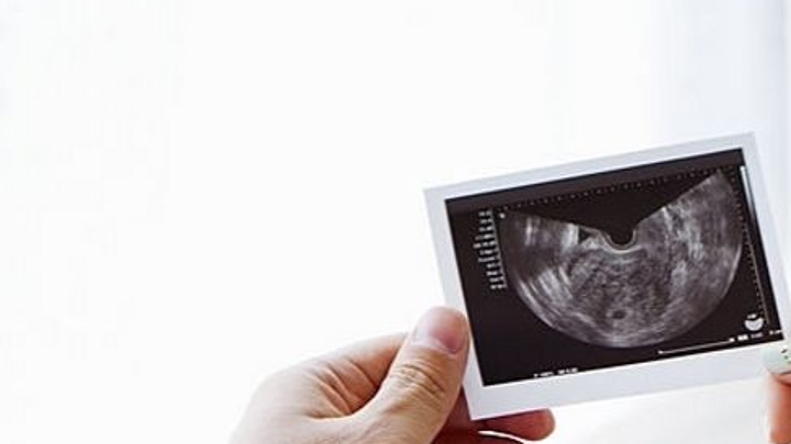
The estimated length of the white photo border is 10.9 cm.
